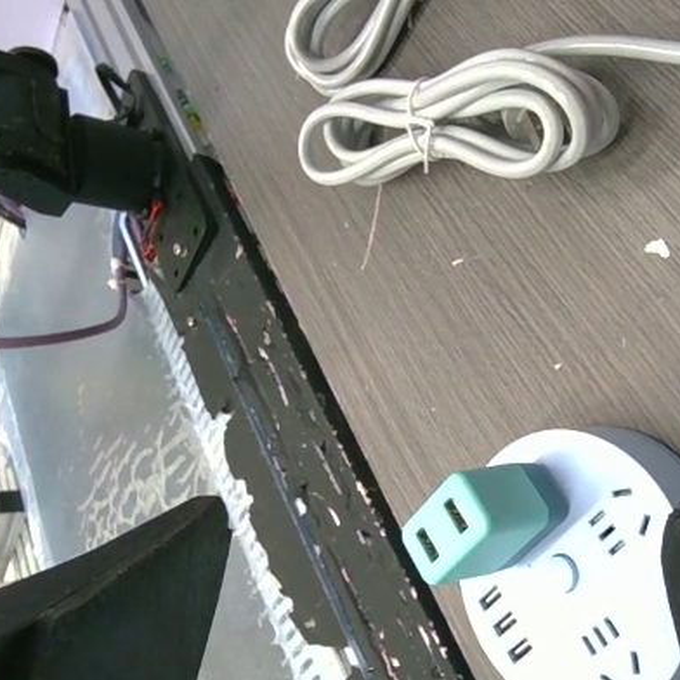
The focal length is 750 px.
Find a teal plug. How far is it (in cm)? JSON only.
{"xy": [476, 528], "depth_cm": 24.6}
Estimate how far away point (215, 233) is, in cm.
51.7
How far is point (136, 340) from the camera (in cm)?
61.5
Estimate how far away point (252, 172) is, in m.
0.491
